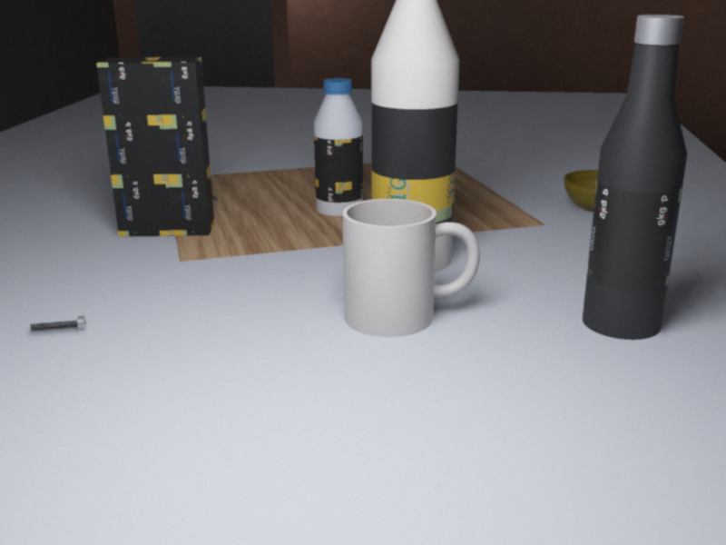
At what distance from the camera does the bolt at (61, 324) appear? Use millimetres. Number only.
617
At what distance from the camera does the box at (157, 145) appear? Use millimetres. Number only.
789
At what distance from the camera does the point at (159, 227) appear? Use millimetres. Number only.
821
